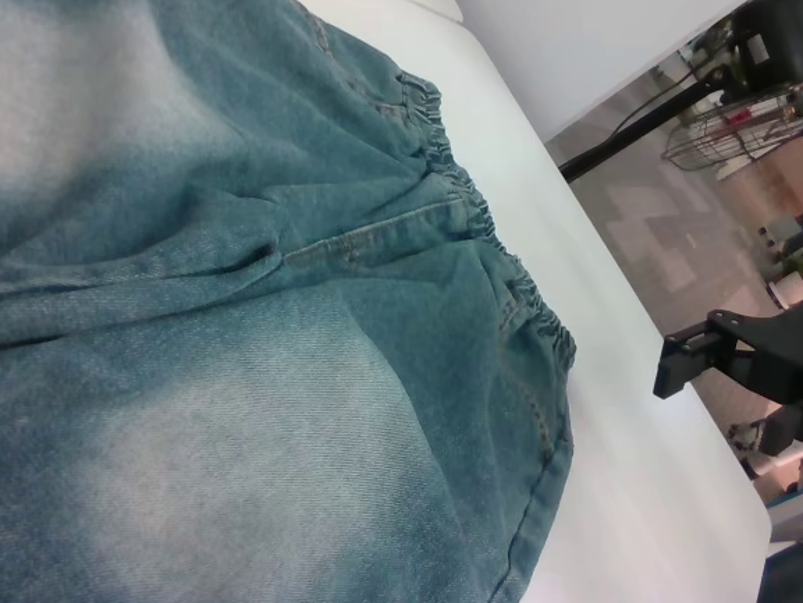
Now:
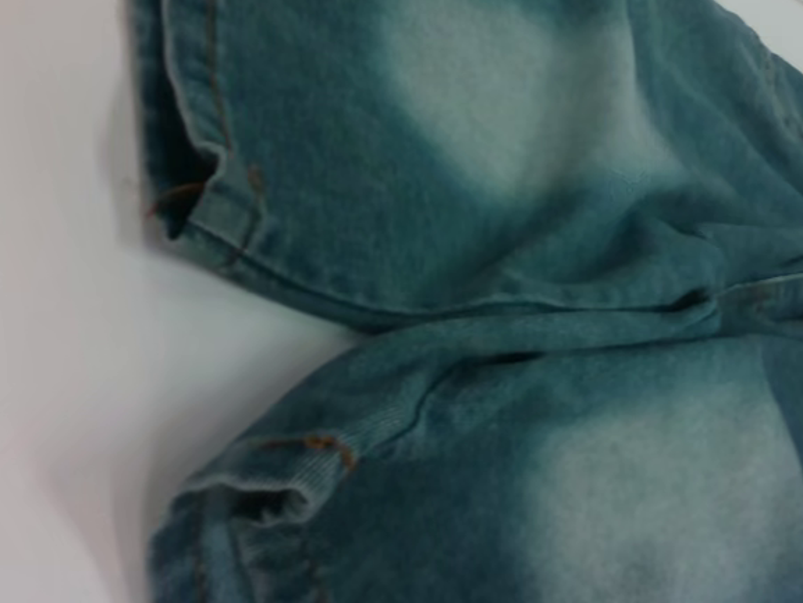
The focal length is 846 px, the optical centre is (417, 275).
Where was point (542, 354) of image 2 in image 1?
[63, 335]
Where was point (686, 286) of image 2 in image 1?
[244, 244]
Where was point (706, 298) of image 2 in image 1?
[269, 253]
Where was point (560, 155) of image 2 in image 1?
[81, 138]
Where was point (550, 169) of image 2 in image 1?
[71, 153]
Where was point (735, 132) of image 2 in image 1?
[298, 100]
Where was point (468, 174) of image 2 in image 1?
out of view
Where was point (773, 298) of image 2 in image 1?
[364, 246]
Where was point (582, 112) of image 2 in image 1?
[103, 92]
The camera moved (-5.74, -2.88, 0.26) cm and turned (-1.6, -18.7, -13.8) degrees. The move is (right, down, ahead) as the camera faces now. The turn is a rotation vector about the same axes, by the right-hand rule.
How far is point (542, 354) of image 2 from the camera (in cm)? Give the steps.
In image 1: (63, 335)
Lens distortion: small
Without the rotation = (63, 335) rotated by (1.6, 18.7, 13.8) degrees = (355, 260)
Parallax in x = 355 - 542 = -187 px
Pixels from centre = 355 - 417 = -62 px
Depth = (focal length * move right - pixels from centre * move ahead) / parallax = (846 * (-5.74) - (-62) * 0.26) / (-187) = (-4856.04 - (-16.12)) / (-187) = -4839.92 / (-187) = 25.9 cm
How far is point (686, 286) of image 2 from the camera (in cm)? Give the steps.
In image 1: (244, 244)
Lens distortion: small
Without the rotation = (244, 244) rotated by (1.6, 18.7, 13.8) degrees = (535, 214)
Parallax in x = 535 - 686 = -151 px
Pixels from centre = 535 - 417 = 118 px
Depth = (focal length * move right - pixels from centre * move ahead) / parallax = (846 * (-5.74) - 118 * 0.26) / (-151) = (-4856.04 - 30.68) / (-151) = -4886.72 / (-151) = 32.4 cm
